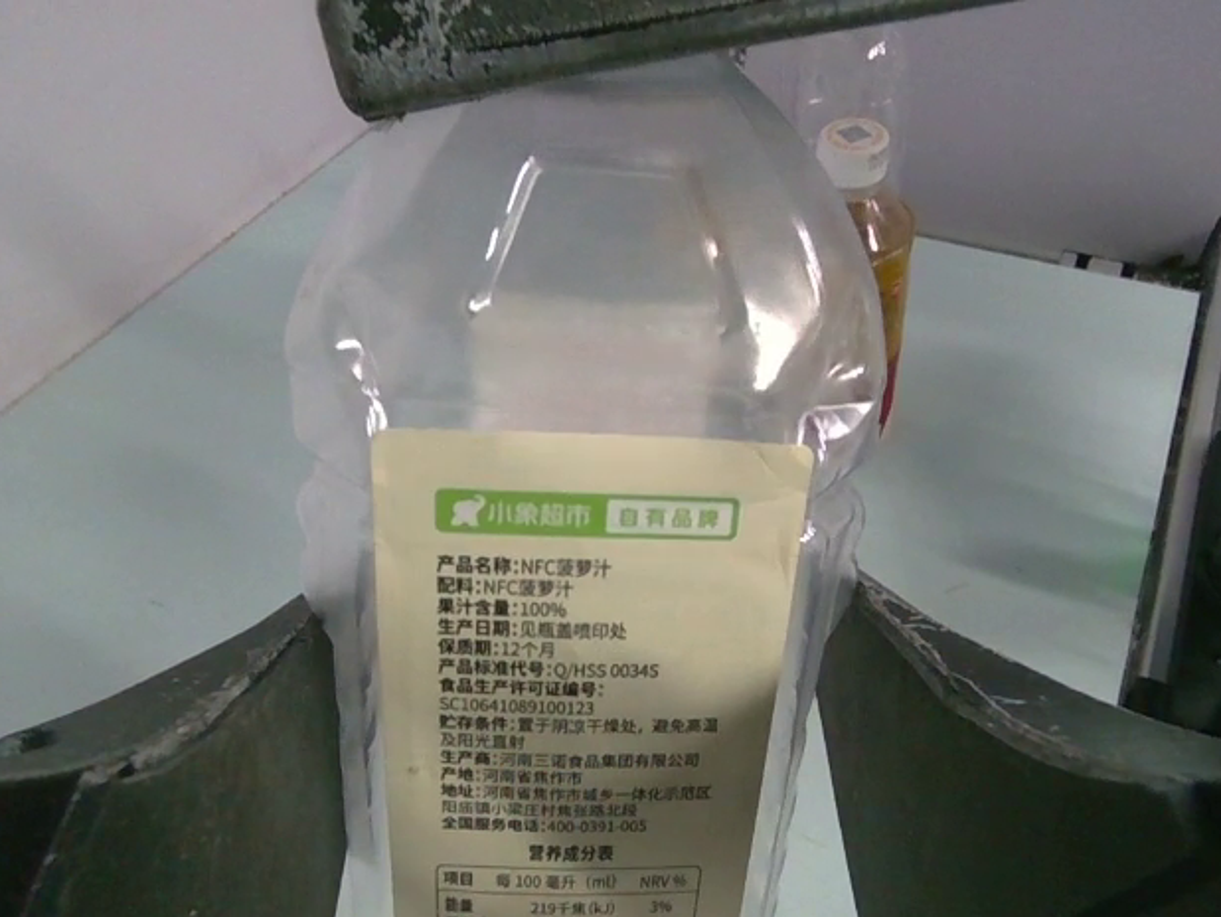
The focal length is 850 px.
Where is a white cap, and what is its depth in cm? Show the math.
Pixel: (852, 147)
Opposite edges: (852, 117), (852, 188)
Span in pixels = 188 - 117 = 71 px
Real span ~ 3.1 cm
Depth = focal length * real span / span in pixels = 850 * 3.1 / 71 = 37.1 cm
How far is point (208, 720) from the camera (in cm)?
8.3
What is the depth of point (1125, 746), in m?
0.07
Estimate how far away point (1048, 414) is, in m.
0.49
